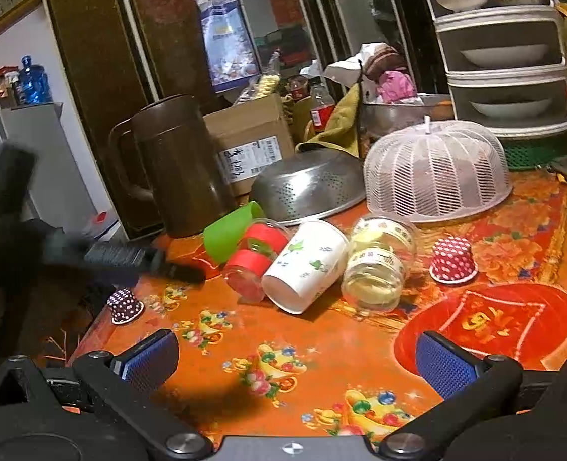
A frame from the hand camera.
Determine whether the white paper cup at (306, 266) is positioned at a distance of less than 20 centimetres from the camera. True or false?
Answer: False
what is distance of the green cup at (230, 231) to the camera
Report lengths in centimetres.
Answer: 49.8 centimetres
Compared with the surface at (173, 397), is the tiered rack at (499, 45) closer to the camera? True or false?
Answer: False
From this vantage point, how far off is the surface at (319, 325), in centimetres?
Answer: 35.4 centimetres
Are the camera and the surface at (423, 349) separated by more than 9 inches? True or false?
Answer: False
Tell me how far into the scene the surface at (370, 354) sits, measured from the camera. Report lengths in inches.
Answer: 11.6 inches
